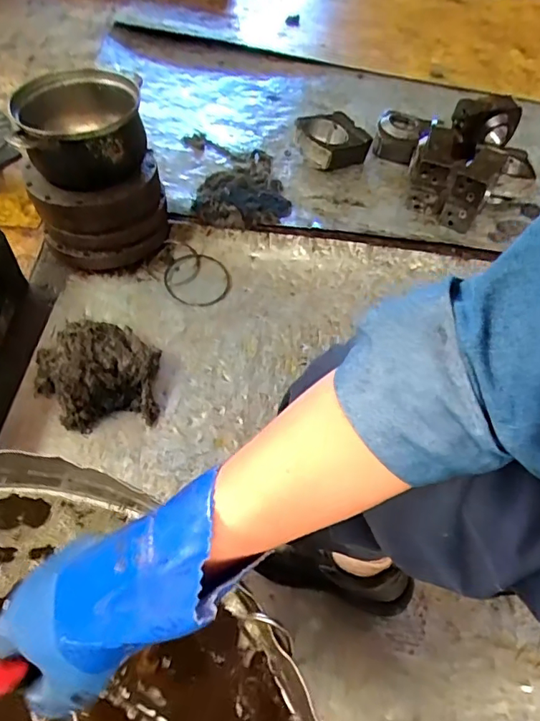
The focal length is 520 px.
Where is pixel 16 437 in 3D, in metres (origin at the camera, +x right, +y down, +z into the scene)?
(-0.401, 0.121, 0.817)

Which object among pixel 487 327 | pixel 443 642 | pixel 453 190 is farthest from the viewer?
pixel 453 190

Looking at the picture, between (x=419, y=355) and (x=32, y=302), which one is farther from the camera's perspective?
(x=32, y=302)

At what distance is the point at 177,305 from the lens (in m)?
0.975

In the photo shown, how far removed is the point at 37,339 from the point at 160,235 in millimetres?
305

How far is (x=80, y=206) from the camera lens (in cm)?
90.1

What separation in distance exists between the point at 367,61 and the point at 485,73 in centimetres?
27.5

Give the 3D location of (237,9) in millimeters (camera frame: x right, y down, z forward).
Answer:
(-106, -1144, 1699)

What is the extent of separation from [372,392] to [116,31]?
1.756 meters

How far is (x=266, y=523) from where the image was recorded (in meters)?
0.294

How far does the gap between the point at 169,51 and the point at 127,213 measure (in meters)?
0.869

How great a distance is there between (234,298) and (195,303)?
2.99 inches

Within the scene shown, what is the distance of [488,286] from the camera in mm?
254

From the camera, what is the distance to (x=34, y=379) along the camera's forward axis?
0.852 m

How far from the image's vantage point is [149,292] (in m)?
0.988

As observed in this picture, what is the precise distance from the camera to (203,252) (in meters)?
1.034

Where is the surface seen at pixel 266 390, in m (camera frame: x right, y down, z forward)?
(-0.006, 0.052, 0.900)

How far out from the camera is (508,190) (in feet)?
3.739

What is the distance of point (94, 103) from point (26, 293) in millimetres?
385

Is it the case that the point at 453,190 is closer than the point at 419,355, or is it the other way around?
the point at 419,355

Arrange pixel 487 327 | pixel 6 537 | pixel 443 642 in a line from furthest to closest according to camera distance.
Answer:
pixel 443 642
pixel 6 537
pixel 487 327

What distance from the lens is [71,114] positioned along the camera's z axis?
1009 mm

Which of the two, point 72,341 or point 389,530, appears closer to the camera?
point 389,530
